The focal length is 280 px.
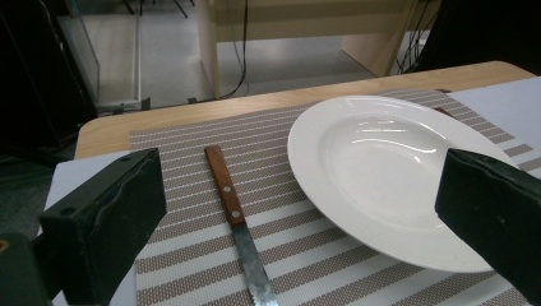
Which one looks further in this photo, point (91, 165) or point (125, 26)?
point (125, 26)

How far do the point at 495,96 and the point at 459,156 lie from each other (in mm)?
467

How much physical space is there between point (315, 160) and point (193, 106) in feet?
0.723

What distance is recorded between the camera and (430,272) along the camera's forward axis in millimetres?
211

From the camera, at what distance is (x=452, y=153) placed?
0.085m

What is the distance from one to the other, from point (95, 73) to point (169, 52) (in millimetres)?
782

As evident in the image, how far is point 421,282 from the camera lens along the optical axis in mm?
205

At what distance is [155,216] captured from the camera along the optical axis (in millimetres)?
86

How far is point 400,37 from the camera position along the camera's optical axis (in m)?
1.744

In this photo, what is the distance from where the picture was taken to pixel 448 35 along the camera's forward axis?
135.3 cm

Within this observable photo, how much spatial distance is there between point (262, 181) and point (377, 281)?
5.03 inches

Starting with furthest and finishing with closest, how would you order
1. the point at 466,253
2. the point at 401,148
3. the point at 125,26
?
the point at 125,26
the point at 401,148
the point at 466,253

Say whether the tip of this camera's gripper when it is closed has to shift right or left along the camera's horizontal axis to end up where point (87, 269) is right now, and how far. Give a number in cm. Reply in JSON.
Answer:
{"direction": "left", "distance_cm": 4.8}

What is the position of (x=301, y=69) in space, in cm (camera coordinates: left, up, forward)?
(-22.7, 61.0, 201.6)

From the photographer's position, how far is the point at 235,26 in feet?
4.488

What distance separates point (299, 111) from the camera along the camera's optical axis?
365mm

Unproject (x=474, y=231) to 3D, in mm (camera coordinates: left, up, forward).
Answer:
(-58, -23, 79)

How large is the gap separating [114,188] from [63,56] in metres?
1.311

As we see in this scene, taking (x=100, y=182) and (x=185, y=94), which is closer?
(x=100, y=182)

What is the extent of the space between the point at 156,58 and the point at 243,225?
212.4 cm

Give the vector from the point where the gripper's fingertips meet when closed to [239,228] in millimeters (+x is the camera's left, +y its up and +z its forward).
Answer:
(35, -59, 110)

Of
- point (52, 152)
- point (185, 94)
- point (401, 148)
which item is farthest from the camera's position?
point (185, 94)

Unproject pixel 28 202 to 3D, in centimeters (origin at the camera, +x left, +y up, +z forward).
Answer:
(90.0, -18.2, 102.2)

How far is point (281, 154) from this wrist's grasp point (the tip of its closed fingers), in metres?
0.188

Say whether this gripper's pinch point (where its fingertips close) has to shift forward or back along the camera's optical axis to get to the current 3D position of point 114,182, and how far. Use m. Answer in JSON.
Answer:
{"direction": "back", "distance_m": 0.043}

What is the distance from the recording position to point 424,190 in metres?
0.269

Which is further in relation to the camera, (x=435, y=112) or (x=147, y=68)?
(x=147, y=68)
